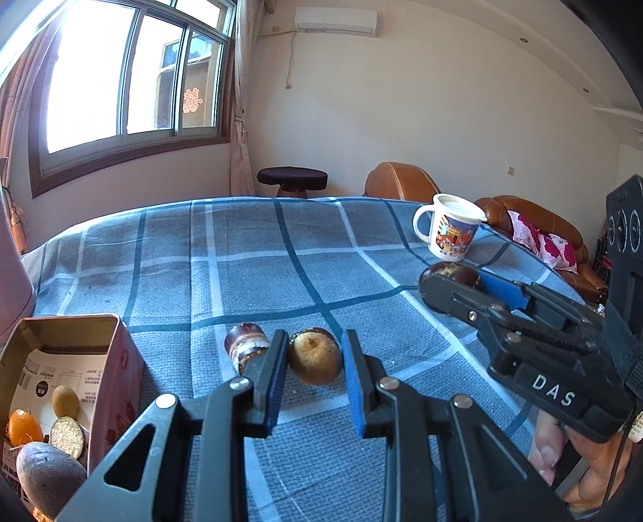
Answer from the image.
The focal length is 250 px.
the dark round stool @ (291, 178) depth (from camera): 185 cm
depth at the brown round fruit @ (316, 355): 11 cm
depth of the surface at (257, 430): 7 cm
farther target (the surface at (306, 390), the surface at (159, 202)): the surface at (159, 202)
